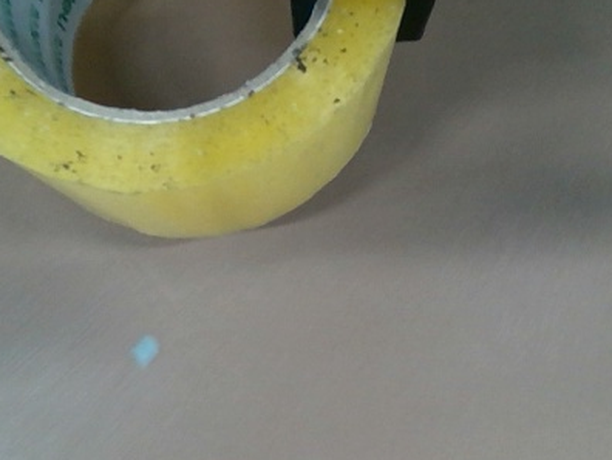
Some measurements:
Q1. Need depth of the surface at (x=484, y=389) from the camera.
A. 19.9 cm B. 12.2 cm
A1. A.

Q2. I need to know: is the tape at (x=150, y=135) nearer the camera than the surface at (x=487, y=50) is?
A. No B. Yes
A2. B.

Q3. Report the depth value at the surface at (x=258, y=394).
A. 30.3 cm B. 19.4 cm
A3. B.

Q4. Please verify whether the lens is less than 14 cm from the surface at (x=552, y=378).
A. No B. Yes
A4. A.

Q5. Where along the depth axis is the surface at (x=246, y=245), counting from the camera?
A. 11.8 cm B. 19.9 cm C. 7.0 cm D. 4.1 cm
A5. B.

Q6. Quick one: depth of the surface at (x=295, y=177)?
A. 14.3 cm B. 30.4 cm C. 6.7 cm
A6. A.

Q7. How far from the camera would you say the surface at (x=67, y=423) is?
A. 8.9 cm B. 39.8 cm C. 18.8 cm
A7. C.

